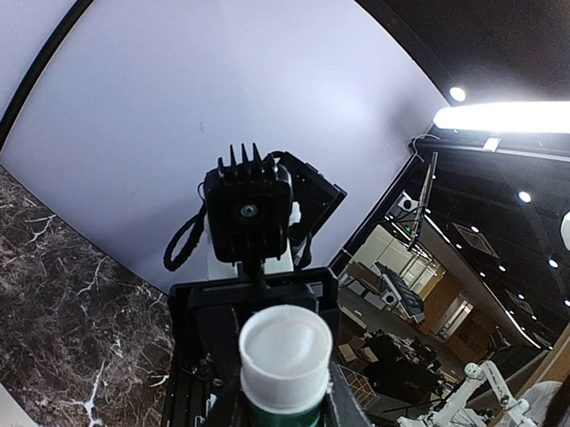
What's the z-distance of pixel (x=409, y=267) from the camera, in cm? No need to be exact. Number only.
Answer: 533
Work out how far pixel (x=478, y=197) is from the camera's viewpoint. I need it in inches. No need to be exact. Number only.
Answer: 152
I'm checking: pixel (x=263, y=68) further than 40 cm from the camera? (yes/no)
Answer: Yes.
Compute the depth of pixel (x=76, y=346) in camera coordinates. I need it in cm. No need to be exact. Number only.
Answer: 38
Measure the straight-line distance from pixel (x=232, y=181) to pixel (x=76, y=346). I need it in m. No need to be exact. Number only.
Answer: 0.46
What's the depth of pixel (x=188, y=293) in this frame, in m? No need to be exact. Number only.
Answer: 0.17
